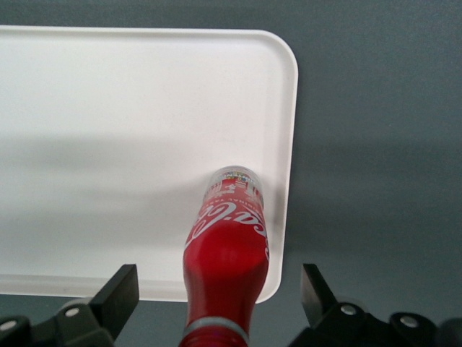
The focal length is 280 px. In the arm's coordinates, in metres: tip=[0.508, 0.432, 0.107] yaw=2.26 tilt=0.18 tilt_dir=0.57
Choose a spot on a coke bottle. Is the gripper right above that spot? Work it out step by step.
Coke bottle: at (227, 238)
Where the gripper would land: (217, 269)
Error right in the picture ≈ 0.007 m
Error up in the picture ≈ 0.021 m
Picture right, in the arm's axes = (cos(yaw), sin(yaw)) = (cos(2.26), sin(2.26)) = (-0.636, 0.772)
Picture up, in the arm's axes = (-sin(yaw), cos(yaw)) = (-0.772, -0.636)
Move = error right * picture right + error up * picture up = 0.007 * (-0.636, 0.772) + 0.021 * (-0.772, -0.636) = (-0.021, -0.008) m
Goal = tip + move = (0.508, 0.432) + (-0.021, -0.008) = (0.487, 0.424) m
Distance to move = sqrt((-0.021)^2 + (-0.008)^2) = 0.022 m
Lined up (within 0.02 m)? 0.022 >= 0.02, so no
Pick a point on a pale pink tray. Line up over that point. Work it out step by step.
Pale pink tray: at (108, 144)
Where the gripper would land: (217, 269)
Error right in the picture ≈ -0.110 m
Error up in the picture ≈ 0.047 m
Picture right, in the arm's axes = (cos(yaw), sin(yaw)) = (cos(2.26), sin(2.26)) = (-0.636, 0.772)
Picture up, in the arm's axes = (-sin(yaw), cos(yaw)) = (-0.772, -0.636)
Move = error right * picture right + error up * picture up = -0.110 * (-0.636, 0.772) + 0.047 * (-0.772, -0.636) = (0.034, -0.115) m
Goal = tip + move = (0.508, 0.432) + (0.034, -0.115) = (0.542, 0.317) m
Distance to move = sqrt(0.034^2 + (-0.115)^2) = 0.120 m
Lined up to begin with (within 0.02 m)? 0.120 >= 0.02, so no
